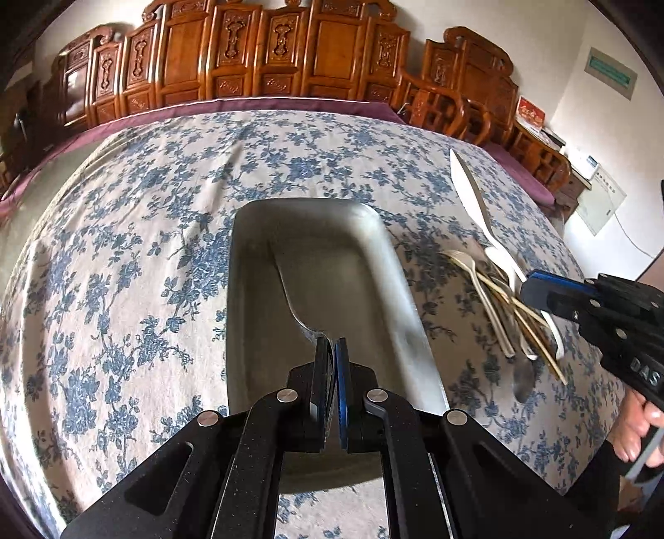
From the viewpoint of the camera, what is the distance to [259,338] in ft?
0.619

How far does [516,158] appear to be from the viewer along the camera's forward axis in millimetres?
1110

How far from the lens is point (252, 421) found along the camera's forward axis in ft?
0.222

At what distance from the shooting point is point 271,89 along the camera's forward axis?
89.8cm

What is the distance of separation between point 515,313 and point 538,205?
41.88 inches

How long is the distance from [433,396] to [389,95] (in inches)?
52.24

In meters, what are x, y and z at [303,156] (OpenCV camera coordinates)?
(-0.043, -0.195, 0.361)

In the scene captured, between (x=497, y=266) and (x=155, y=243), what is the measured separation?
41.2 centimetres

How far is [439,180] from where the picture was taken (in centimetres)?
40.0

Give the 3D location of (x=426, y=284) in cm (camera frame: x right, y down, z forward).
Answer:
(9.9, 0.3, 25.3)

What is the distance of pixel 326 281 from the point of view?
0.231 metres

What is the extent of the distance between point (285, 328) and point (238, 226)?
0.089 m

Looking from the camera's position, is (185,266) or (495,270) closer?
(185,266)

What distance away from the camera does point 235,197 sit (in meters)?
0.282

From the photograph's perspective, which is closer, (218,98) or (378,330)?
(378,330)

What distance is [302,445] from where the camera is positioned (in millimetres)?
67

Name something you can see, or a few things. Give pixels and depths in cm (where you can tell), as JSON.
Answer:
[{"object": "metal utensil", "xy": [310, 332]}, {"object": "metal tray", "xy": [379, 261], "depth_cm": 22.3}, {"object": "floral tablecloth", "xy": [125, 249], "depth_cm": 21.3}]

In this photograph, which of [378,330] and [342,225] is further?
[342,225]
